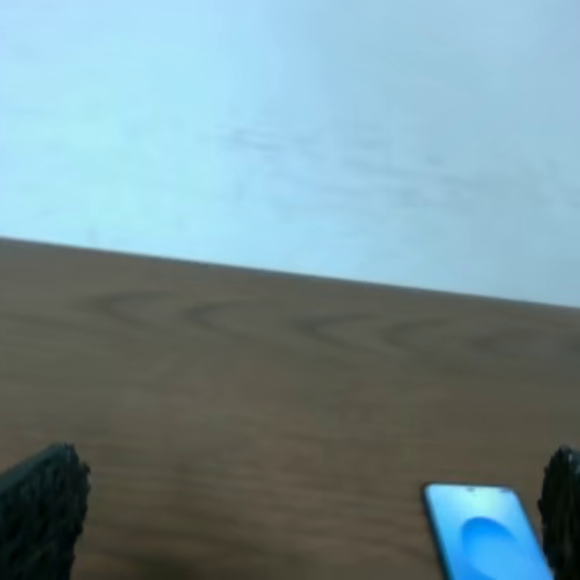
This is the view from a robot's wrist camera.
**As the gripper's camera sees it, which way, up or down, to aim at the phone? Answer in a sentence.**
The gripper should go down.

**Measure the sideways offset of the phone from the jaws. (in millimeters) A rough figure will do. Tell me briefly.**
About 114 mm to the right, I think.

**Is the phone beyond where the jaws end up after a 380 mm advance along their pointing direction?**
Nope

